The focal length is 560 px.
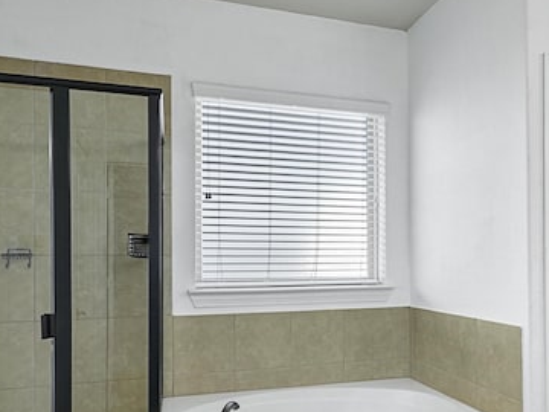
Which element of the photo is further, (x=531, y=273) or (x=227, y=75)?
(x=227, y=75)

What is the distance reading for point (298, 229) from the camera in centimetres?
315

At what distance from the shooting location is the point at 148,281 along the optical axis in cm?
219

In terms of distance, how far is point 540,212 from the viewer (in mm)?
2172

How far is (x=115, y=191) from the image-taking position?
219 centimetres

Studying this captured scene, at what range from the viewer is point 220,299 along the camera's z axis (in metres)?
2.96

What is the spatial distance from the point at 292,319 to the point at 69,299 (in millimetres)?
1309

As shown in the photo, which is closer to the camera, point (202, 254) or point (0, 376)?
point (0, 376)

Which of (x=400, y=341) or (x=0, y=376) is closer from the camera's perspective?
(x=0, y=376)

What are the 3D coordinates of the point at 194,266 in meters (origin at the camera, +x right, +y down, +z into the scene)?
(-0.41, 0.32, 2.95)

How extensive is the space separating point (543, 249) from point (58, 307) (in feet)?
6.14

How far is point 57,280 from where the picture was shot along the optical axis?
208cm

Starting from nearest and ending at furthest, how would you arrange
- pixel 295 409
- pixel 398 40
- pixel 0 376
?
pixel 0 376, pixel 295 409, pixel 398 40

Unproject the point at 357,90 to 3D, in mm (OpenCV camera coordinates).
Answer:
(492, -665, 3295)

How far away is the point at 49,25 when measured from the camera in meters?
2.90

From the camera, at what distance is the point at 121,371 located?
2.14 meters

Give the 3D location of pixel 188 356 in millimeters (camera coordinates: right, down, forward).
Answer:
(-444, 785, 2889)

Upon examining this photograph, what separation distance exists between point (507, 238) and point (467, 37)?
1044mm

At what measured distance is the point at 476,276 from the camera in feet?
8.40

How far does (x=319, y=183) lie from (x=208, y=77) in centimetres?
83

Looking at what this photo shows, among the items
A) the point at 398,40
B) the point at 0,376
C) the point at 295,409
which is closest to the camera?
the point at 0,376

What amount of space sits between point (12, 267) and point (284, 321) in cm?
143

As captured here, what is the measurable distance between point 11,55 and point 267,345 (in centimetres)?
190
